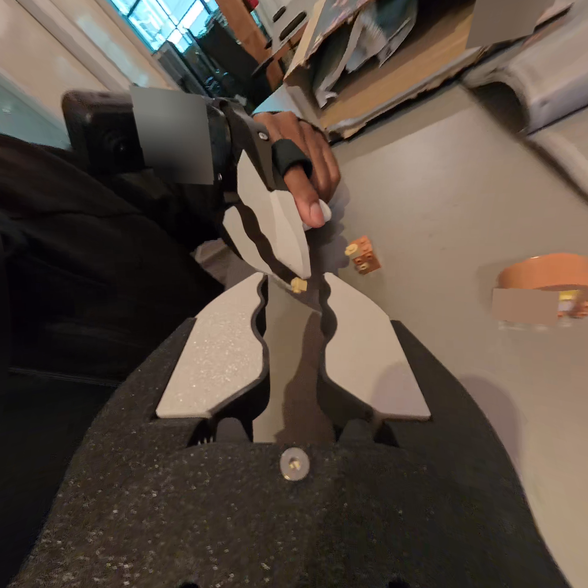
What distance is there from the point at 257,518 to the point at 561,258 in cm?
14.8

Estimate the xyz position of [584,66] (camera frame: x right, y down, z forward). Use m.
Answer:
(0.166, -0.130, 0.141)

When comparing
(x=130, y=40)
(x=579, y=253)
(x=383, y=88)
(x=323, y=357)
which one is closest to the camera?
(x=323, y=357)

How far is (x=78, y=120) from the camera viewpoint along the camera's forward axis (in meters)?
0.14

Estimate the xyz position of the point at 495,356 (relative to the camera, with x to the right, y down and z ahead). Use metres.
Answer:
(0.105, 0.032, 0.128)

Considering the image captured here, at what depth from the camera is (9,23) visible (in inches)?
73.96

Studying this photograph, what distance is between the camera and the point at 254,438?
0.608ft

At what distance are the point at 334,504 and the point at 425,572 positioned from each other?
1.5 centimetres

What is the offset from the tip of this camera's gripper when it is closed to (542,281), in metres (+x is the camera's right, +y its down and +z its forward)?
(0.107, 0.004, -0.038)

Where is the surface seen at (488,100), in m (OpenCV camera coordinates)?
(0.166, -0.165, 0.211)

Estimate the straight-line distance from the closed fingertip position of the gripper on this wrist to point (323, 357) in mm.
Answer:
73

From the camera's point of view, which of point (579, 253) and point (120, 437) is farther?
point (579, 253)

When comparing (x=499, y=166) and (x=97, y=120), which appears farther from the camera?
(x=499, y=166)

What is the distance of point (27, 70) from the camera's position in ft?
6.15

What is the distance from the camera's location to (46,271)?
7.57 inches

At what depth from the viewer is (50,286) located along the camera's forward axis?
192 millimetres

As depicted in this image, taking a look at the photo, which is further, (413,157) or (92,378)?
(413,157)

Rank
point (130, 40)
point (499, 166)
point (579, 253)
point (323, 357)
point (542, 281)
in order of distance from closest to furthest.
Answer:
1. point (323, 357)
2. point (542, 281)
3. point (579, 253)
4. point (499, 166)
5. point (130, 40)

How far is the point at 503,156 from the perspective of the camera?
17.9 cm

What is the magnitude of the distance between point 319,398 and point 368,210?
0.657 ft

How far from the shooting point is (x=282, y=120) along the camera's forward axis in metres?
0.19

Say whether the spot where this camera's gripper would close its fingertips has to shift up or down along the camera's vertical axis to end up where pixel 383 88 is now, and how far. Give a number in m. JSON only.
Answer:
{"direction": "up", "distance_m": 0.255}

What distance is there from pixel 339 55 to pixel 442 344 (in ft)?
1.36

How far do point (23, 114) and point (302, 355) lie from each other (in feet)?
10.02

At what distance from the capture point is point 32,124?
6.393 ft

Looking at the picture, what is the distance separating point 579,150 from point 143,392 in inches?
9.70

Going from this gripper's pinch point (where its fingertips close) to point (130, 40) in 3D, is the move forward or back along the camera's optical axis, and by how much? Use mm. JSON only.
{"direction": "forward", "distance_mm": 2791}
